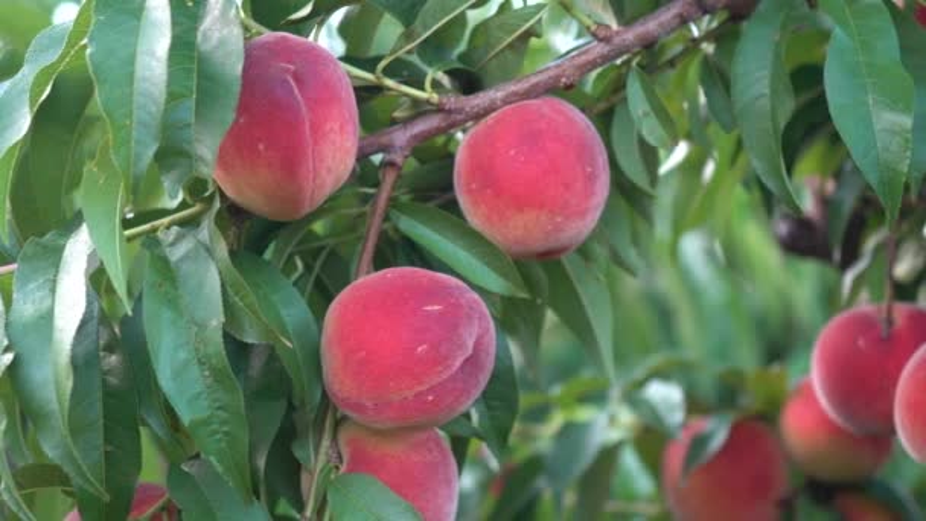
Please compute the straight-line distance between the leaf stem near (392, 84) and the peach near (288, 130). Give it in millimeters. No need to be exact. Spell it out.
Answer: eighty-three millimetres
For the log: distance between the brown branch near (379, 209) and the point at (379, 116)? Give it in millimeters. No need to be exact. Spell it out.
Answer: ninety-six millimetres
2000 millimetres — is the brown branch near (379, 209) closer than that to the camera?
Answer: yes
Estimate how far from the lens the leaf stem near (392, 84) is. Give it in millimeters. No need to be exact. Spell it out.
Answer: nine hundred ninety-three millimetres
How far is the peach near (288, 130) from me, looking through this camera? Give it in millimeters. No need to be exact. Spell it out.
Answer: nine hundred twenty-three millimetres
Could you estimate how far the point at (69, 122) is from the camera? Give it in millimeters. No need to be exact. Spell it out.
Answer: nine hundred fifty-eight millimetres
